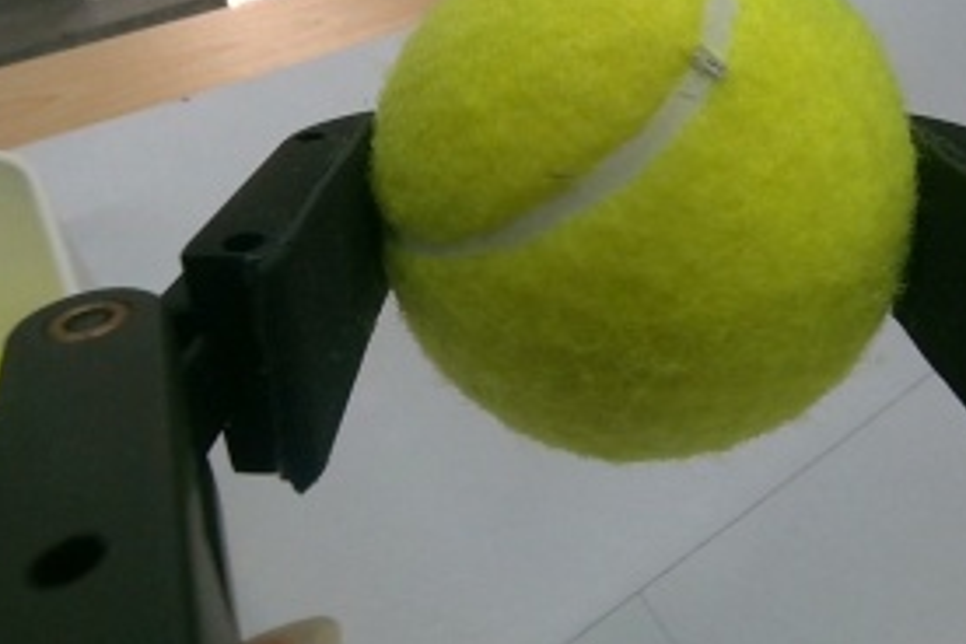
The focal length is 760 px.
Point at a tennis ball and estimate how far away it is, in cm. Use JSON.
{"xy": [642, 148], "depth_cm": 7.7}
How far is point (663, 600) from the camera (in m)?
0.22
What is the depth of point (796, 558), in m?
0.23
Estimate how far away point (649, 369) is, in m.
0.08
